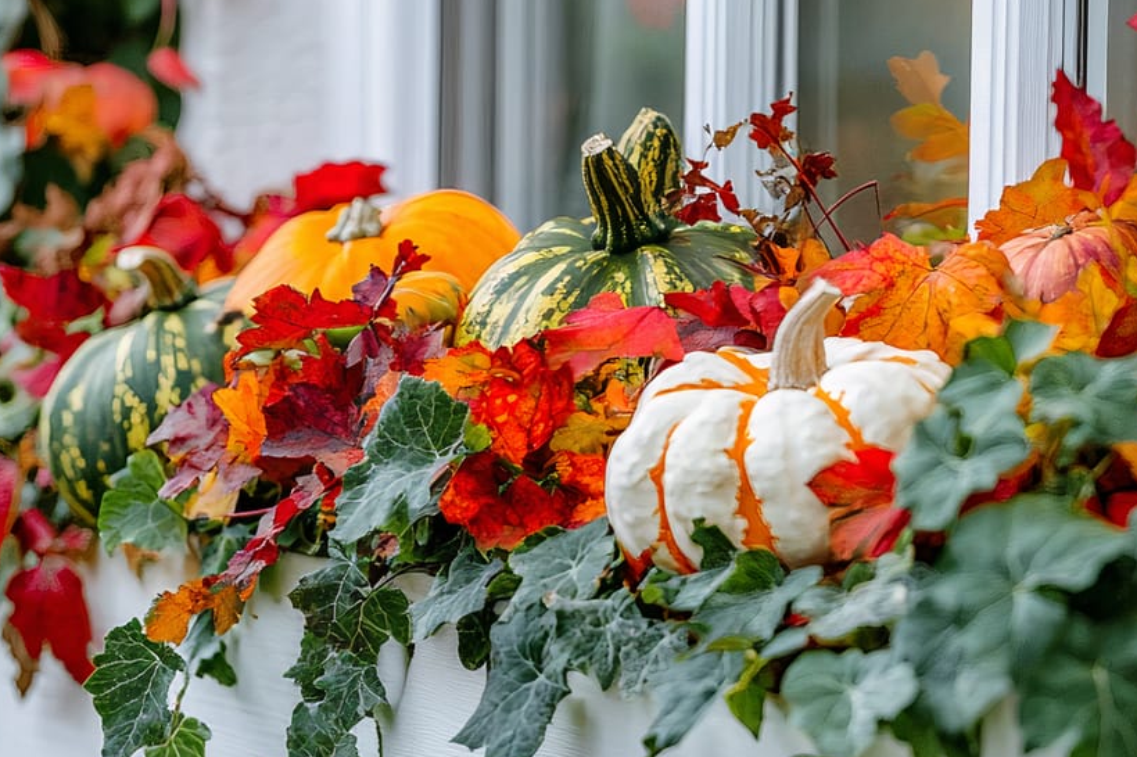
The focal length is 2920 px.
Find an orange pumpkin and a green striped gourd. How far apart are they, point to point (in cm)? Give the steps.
Orange pumpkin: pixel (376, 247), depth ≈ 118.5 cm
Green striped gourd: pixel (610, 243), depth ≈ 105.4 cm
Offset across the image ≈ 9.3 cm
Depth offset = 118.5 - 105.4 = 13.1 cm
Straight-line distance = sqrt(offset across the image^2 + depth offset^2) = sqrt(9.3^2 + 13.1^2) = 16.1 cm
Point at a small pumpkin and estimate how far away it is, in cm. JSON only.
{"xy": [760, 438], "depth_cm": 87.9}
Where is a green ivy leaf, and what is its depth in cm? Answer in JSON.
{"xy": [999, 599], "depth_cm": 79.7}
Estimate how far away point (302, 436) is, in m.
1.029
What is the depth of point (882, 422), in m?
0.879
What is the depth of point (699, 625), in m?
0.870
